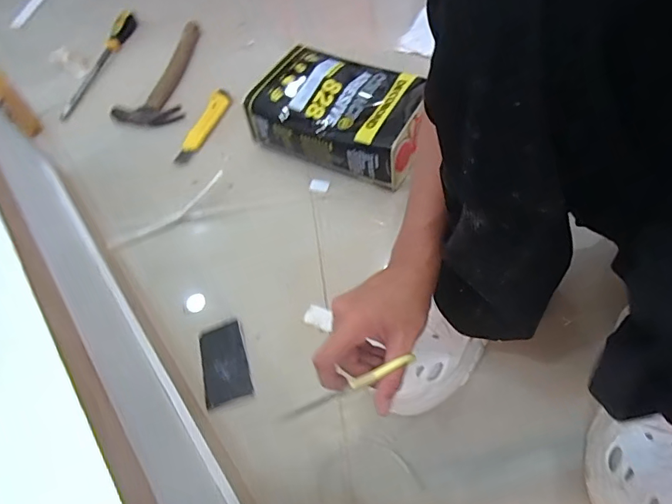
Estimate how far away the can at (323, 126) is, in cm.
69.4
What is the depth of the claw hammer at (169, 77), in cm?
82.8
